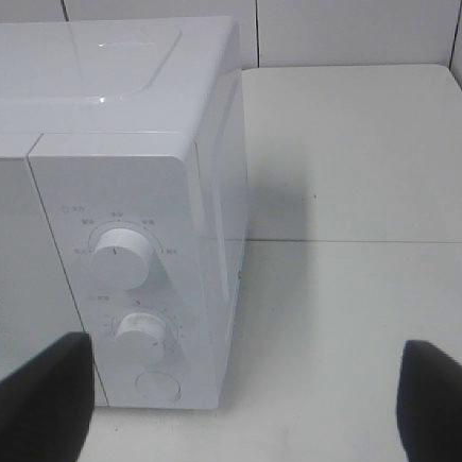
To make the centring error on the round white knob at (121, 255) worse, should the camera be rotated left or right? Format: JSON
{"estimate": "right"}

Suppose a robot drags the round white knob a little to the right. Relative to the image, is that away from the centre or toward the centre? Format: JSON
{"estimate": "toward the centre"}

